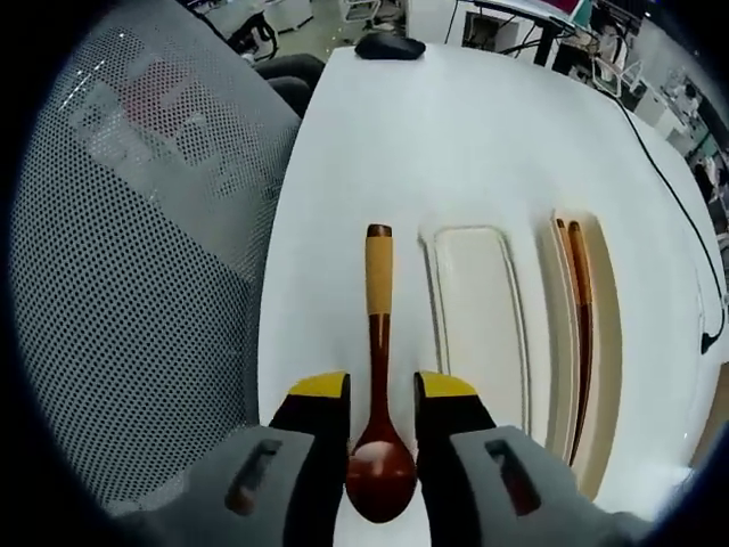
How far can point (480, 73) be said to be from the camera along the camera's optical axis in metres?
0.22

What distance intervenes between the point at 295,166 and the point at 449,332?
0.17m

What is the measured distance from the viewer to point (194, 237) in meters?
0.12

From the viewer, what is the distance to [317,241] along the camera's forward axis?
0.15 m

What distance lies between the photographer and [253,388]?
149mm

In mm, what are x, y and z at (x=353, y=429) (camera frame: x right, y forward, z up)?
(-13, 115, -92)

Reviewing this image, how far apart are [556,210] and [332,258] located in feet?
0.58

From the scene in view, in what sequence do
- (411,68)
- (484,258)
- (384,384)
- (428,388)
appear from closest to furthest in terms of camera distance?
(428,388)
(384,384)
(484,258)
(411,68)

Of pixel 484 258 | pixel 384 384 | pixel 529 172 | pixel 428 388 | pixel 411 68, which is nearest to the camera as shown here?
pixel 428 388

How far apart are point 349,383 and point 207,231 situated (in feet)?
0.42

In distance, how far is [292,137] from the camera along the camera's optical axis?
0.657 ft

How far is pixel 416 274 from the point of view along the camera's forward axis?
0.14 m

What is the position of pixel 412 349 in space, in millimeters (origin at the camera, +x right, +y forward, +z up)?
(21, 128, -45)

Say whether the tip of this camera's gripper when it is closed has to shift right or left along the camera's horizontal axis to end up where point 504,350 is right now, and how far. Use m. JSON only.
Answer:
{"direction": "right", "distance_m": 0.064}

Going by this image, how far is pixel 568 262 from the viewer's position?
5.02 inches

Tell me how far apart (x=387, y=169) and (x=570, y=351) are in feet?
0.60

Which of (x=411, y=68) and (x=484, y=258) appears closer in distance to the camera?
(x=484, y=258)

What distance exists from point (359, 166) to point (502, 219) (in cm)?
11.2

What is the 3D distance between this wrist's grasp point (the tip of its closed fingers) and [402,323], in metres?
0.03

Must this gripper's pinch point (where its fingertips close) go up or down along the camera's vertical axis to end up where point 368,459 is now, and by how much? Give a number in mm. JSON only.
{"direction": "down", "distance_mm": 43}

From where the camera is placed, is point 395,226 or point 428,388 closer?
point 428,388

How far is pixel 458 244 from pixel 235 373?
0.18 meters

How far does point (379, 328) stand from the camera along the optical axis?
0.13 m

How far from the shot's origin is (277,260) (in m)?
0.15

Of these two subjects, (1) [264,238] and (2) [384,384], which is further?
(1) [264,238]

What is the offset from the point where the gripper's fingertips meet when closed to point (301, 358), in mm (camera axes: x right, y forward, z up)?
(-55, 3, 2)

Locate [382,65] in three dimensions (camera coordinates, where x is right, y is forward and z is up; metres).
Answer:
(0.008, 0.235, 0.268)
